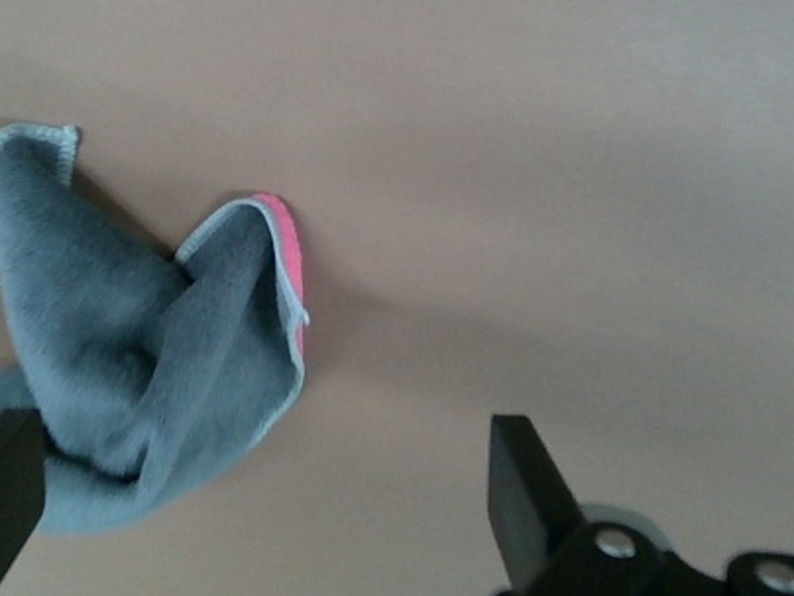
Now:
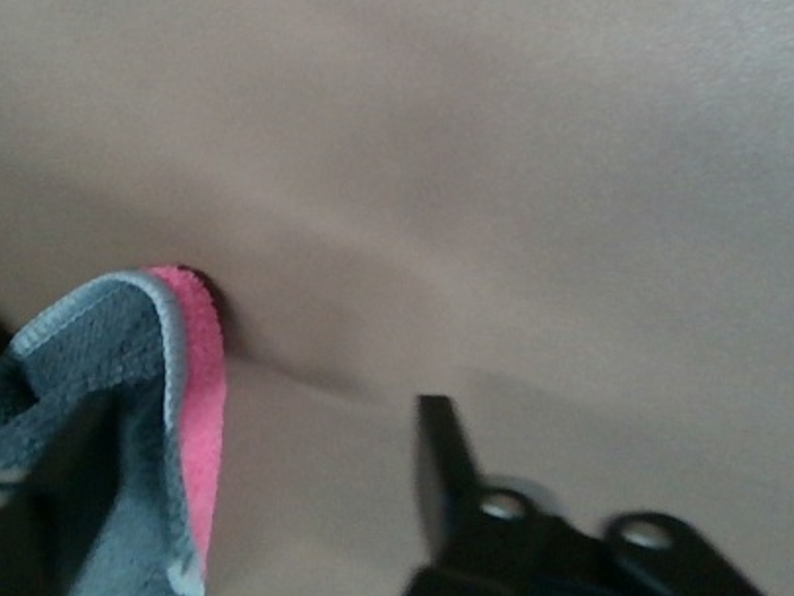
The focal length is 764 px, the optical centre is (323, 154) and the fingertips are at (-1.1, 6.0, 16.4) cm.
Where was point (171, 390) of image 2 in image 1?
[277, 254]
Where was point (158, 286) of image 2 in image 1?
[259, 202]
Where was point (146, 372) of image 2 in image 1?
[259, 249]
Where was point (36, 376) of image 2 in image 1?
[193, 269]
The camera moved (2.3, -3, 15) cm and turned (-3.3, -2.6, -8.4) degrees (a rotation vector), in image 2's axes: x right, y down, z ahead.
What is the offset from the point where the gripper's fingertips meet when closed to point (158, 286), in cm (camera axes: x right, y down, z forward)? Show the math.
In image 1: (259, 202)
Lens distortion: small
With the camera's turn undone = (259, 202) rotated by (3.3, 2.6, 8.4) degrees = (291, 151)
Shift in y = 151 - 286 = -135 px
Pixels from centre = 151 - 154 = -3 px
Depth = (focal length * move down - pixels from centre * move ahead) / shift = (764 * (-3) - (-3) * 15) / (-135) = (-2292 - (-45)) / (-135) = -2247 / (-135) = 16.6 cm
Right of the camera = (x - centre x) * depth / focal length = (158 - 323) * 16.6 / 764 = -3.6 cm
Down from the camera = (y - centre y) * depth / focal length = (286 - 154) * 16.6 / 764 = 2.9 cm
Offset = (right, down, depth) - fingertips = (-3.6, 2.9, 16.6) - (-1.1, 6.0, 16.4) = (-2.5, -3.1, 0.2) cm
Would the fingertips close on that exact spot? no
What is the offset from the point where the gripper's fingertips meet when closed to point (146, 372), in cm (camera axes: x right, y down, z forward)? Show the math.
In image 1: (259, 249)
Lens distortion: small
With the camera's turn undone = (259, 249) rotated by (3.3, 2.6, 8.4) degrees = (284, 197)
Shift in y = 197 - 372 = -175 px
Pixels from centre = 197 - 154 = 43 px
Depth = (focal length * move down - pixels from centre * move ahead) / shift = (764 * (-3) - 43 * 15) / (-175) = (-2292 - 645) / (-175) = -2937 / (-175) = 16.8 cm
Right of the camera = (x - centre x) * depth / focal length = (146 - 323) * 16.8 / 764 = -3.9 cm
Down from the camera = (y - centre y) * depth / focal length = (372 - 154) * 16.8 / 764 = 4.8 cm
Offset = (right, down, depth) - fingertips = (-3.9, 4.8, 16.8) - (-1.1, 6.0, 16.4) = (-2.8, -1.2, 0.4) cm
Would the fingertips close on that exact spot? maybe
